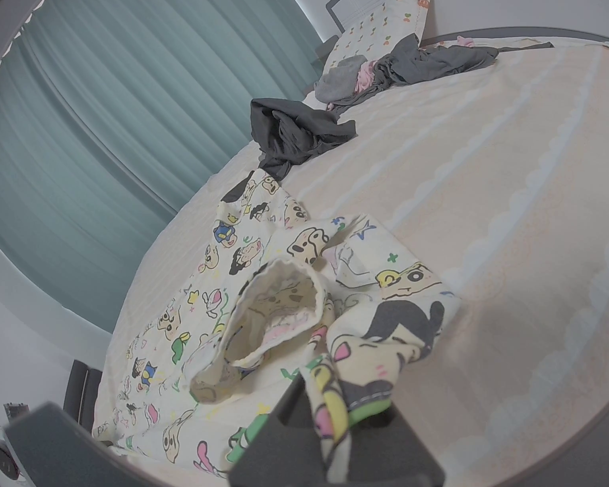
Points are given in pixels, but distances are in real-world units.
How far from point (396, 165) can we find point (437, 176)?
57 mm

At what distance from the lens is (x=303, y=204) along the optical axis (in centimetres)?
28.0

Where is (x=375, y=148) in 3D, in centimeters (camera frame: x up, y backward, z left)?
(13.2, -25.8, -9.6)

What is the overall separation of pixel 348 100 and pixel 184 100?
4.152ft

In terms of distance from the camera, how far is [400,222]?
162mm

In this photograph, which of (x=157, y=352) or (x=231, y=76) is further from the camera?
(x=231, y=76)

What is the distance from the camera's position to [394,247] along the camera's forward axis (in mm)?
143

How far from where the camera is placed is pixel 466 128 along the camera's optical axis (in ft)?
0.565

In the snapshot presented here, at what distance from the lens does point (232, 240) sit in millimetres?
283

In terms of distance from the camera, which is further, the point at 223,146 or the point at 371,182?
the point at 223,146

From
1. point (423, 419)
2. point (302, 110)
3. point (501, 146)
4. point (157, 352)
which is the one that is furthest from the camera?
point (302, 110)

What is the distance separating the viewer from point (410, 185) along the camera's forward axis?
7.01 inches

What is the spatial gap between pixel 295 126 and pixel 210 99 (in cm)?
129.8

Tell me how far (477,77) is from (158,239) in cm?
157.7

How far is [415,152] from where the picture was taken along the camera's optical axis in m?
0.202

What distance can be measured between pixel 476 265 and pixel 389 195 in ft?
0.357

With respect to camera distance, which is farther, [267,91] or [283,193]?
[267,91]

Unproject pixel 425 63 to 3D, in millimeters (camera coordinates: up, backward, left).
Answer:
(354, -275, -226)

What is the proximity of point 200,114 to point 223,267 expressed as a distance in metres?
1.431

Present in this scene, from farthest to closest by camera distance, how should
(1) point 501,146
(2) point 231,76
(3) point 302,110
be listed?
(2) point 231,76
(3) point 302,110
(1) point 501,146

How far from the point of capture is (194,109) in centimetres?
116.2

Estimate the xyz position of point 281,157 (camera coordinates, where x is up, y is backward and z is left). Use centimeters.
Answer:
(16.5, -38.3, 4.7)

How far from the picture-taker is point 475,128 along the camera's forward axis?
6.40 inches
